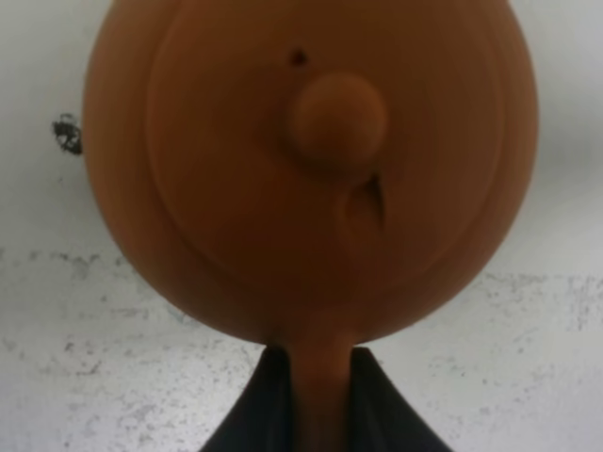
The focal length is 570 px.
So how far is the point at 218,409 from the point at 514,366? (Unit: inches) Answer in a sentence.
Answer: Measured point to point, the point at 218,409 and the point at 514,366 are 3.4 inches apart.
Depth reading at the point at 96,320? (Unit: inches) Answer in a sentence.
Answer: The camera depth at the point at 96,320 is 6.2 inches.
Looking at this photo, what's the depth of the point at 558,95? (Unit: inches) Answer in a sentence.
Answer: In camera coordinates, the point at 558,95 has a depth of 6.3 inches.
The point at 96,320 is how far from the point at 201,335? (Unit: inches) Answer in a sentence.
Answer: The 3D distance between the point at 201,335 and the point at 96,320 comes to 1.1 inches.
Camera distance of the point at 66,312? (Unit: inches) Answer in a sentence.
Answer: In this image, the depth of the point at 66,312 is roughly 6.2 inches.
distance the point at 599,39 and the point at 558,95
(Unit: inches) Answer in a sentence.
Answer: A string stretched from the point at 599,39 to the point at 558,95 would measure 0.7 inches.
